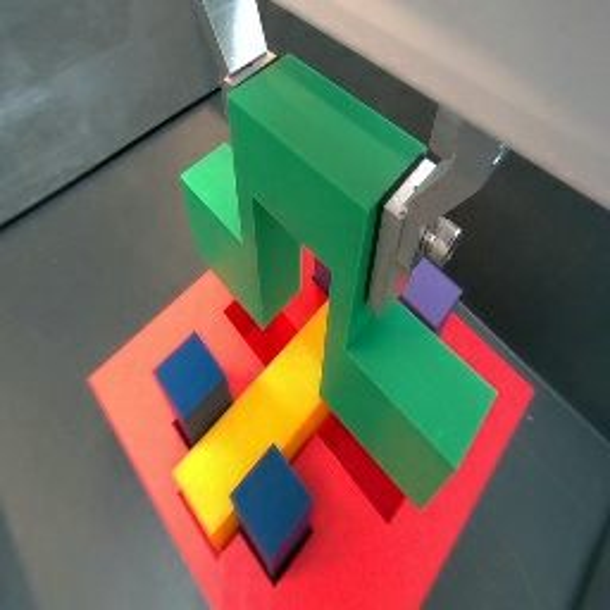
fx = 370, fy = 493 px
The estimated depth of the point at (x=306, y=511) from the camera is 18.0 cm.
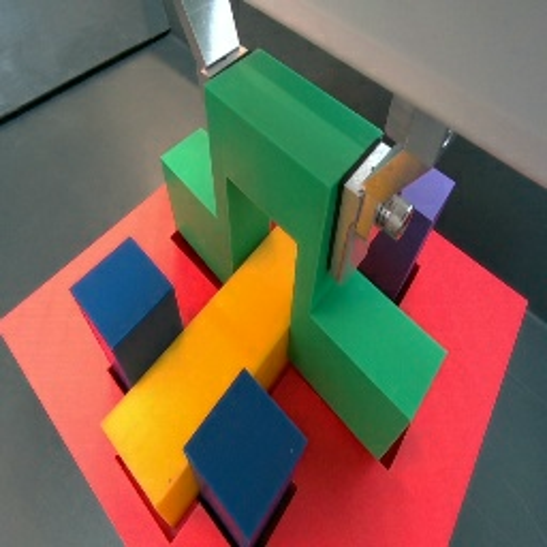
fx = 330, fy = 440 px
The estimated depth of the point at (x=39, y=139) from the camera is 33.3 cm.
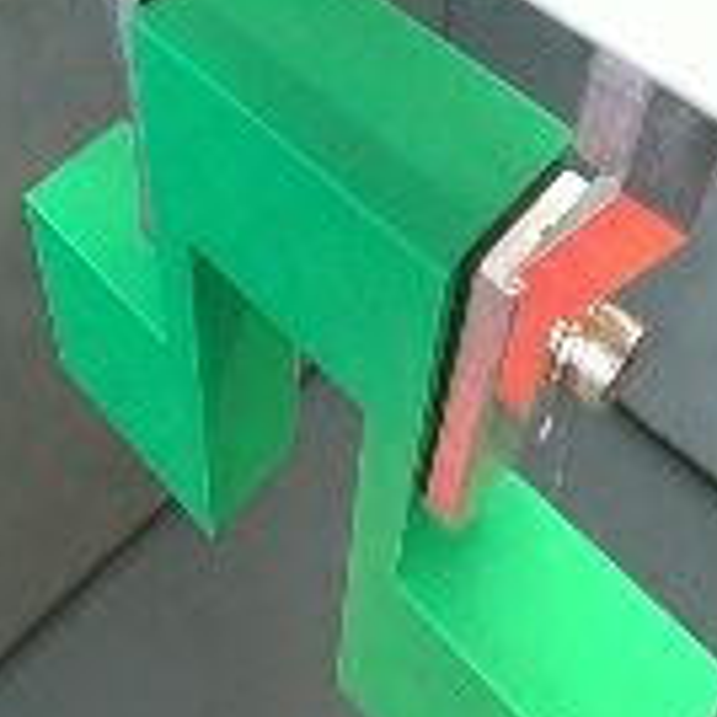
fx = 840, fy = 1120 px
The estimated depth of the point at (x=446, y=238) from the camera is 11.9 cm.
